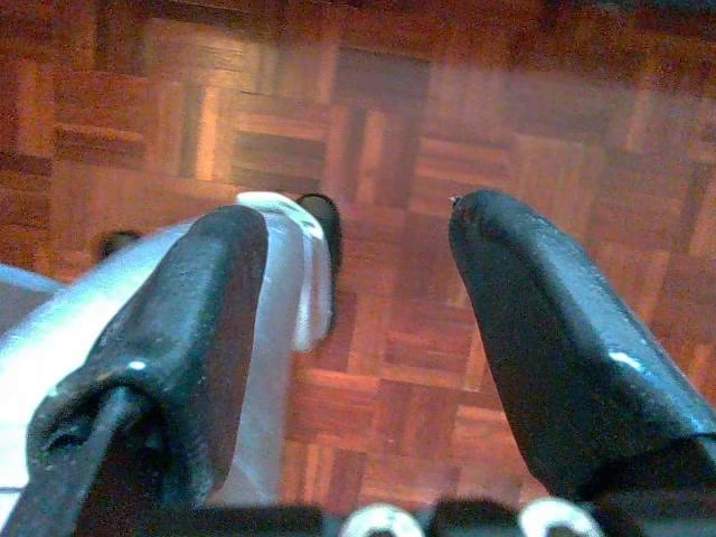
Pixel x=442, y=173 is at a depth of 62.5 centimeters.
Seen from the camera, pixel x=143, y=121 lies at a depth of 62.6 centimeters.
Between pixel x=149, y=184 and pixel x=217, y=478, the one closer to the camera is pixel x=217, y=478.
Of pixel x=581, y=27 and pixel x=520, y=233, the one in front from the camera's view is pixel x=520, y=233.
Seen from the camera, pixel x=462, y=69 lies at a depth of 59.3 centimeters.
